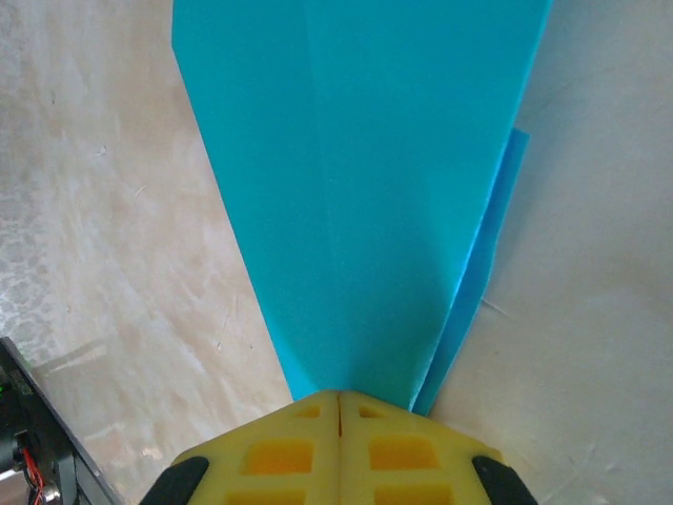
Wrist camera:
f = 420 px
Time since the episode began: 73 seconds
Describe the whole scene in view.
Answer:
A folded piece of blue-teal material lies on a pale, mottled beige surface, with its narrow end at the tips of a yellow gripper. Part of a dark device with some red wires shows in the lower left corner.
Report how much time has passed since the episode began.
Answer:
73 seconds
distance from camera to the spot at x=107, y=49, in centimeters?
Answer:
14.6
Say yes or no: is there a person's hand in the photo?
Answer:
No, there is no person's hand in view.
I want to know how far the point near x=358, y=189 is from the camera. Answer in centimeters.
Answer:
8.2
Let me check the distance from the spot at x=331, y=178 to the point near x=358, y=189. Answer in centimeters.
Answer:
0.8
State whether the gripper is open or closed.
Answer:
The gripper is closed, with its two yellow fingers together.
